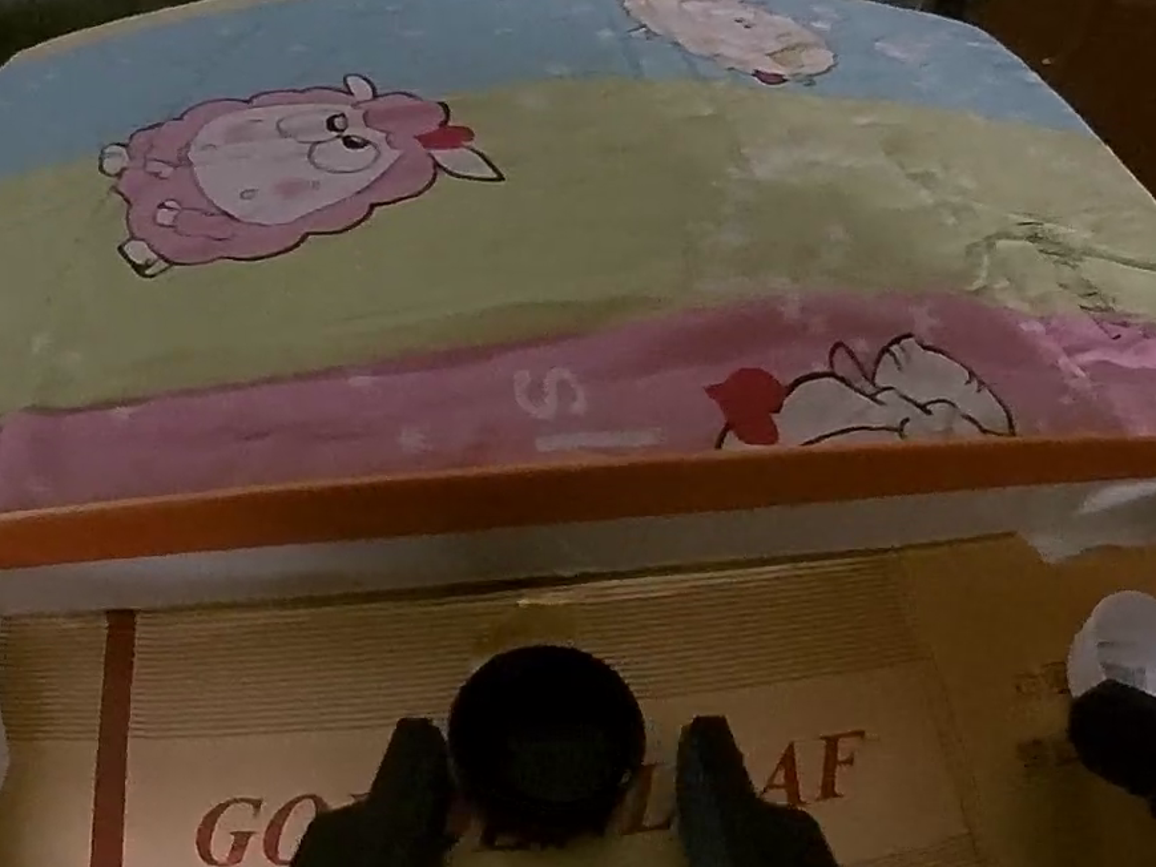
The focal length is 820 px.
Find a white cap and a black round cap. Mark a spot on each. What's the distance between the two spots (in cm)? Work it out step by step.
White cap: pixel (1135, 650), depth ≈ 13.5 cm
Black round cap: pixel (544, 726), depth ≈ 13.0 cm
Offset across the image ≈ 11.8 cm
Depth offset = 13.5 − 13.0 = 0.5 cm
Straight-line distance = √(offset across the image² + depth offset²) = √(11.8² + 0.5²) = 11.8 cm
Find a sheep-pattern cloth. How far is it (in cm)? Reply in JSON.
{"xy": [578, 240], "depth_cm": 20.5}
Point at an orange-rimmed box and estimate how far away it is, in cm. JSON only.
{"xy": [443, 517], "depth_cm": 12.8}
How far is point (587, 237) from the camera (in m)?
0.21
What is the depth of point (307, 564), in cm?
13.2
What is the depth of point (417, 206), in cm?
21.1
